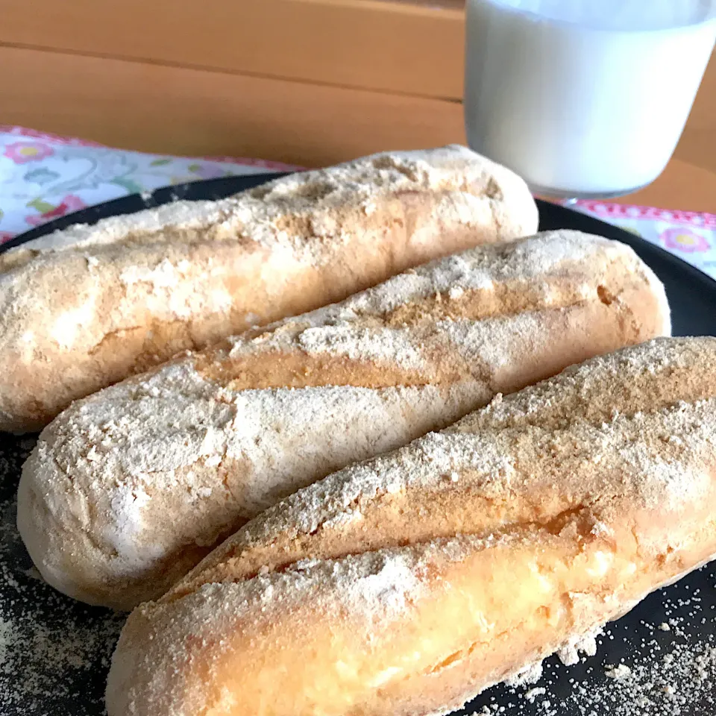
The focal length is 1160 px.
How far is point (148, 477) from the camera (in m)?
0.26
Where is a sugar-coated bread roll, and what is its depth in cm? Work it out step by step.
Pixel: (313, 406)
Edges: (22, 535), (635, 258)
Apparent size = sqrt((635 - 22)^2 + (535 - 258)^2) = 673 px
Physical size: about 16.0 cm
Distance from the camera = focal length * physical size / apparent size = 1160 * 16.0 / 673 = 27.6 cm
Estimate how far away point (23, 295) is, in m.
0.29
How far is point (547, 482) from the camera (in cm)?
25.1
